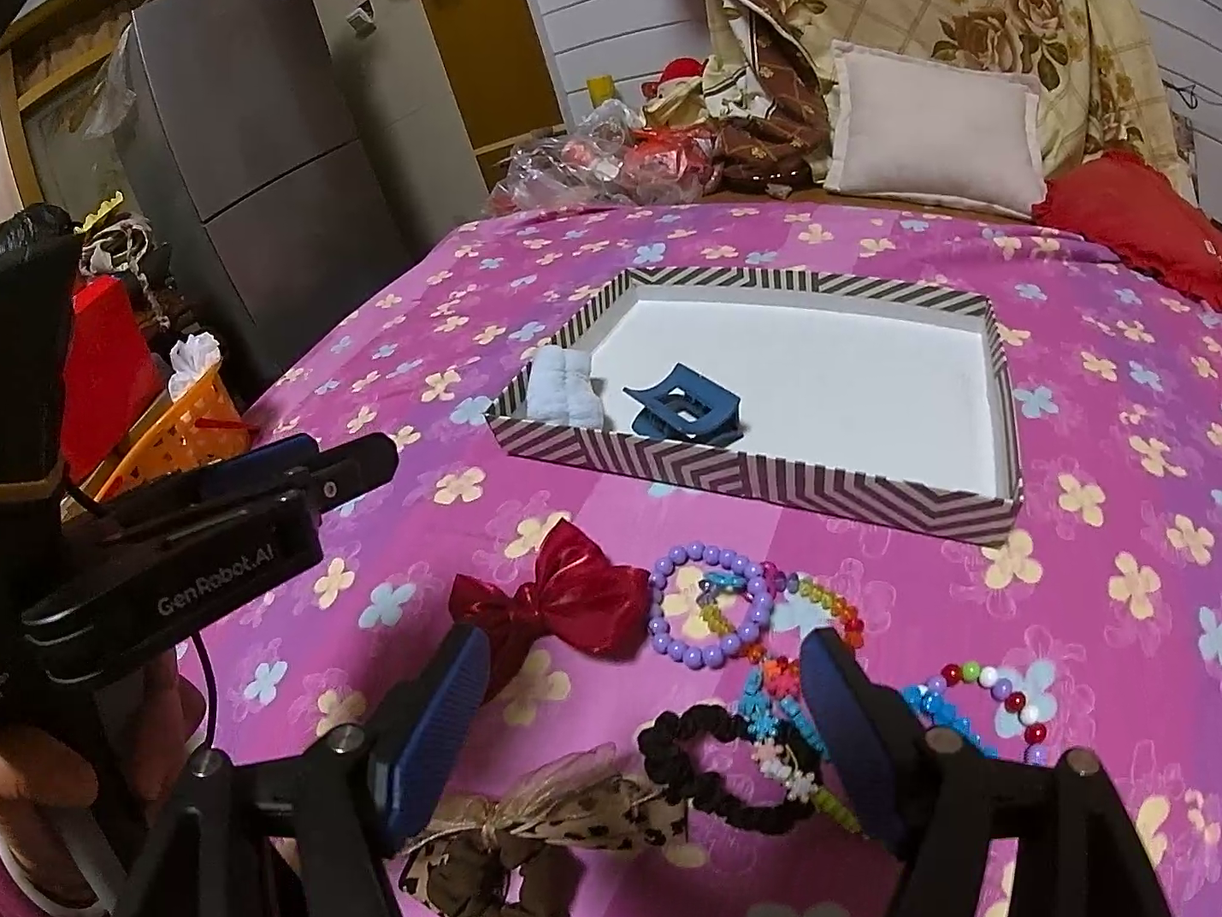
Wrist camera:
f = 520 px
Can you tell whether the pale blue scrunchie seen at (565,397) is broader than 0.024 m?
yes
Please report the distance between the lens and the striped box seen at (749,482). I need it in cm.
27.8 cm
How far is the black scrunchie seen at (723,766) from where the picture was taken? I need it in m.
0.194 m
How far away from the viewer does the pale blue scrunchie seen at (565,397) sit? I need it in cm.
33.6 cm
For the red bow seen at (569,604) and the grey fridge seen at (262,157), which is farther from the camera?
the grey fridge
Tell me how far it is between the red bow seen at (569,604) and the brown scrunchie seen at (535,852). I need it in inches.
4.7 in
